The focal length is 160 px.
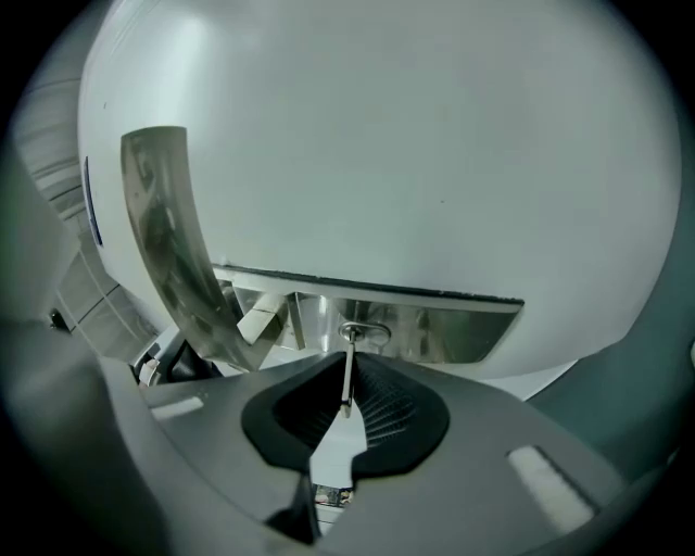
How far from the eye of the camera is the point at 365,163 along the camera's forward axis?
82 millimetres

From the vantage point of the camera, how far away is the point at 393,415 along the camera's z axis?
66mm

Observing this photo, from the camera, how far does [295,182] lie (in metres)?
0.090

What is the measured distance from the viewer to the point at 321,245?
0.350 ft

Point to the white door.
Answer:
(413, 142)

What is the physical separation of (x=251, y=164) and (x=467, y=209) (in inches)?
5.53

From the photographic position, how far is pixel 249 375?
0.063 metres

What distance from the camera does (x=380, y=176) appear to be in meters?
0.084

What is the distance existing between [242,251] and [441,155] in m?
0.150

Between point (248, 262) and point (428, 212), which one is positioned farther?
point (248, 262)

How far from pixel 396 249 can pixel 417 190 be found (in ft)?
0.124

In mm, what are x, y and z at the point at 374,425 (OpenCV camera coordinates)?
(14, 89, 77)

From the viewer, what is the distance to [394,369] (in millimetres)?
78

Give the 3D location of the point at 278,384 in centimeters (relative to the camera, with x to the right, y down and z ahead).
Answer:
(-3.1, 4.7, 6.0)

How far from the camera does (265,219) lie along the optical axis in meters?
0.102

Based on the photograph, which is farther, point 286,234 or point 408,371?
point 286,234

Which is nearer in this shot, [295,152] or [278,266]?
[295,152]

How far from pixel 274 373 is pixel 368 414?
0.063m

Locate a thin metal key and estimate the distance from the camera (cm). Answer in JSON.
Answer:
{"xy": [349, 375], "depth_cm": 9.5}

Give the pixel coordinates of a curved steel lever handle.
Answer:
(174, 250)

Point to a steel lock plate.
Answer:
(446, 327)
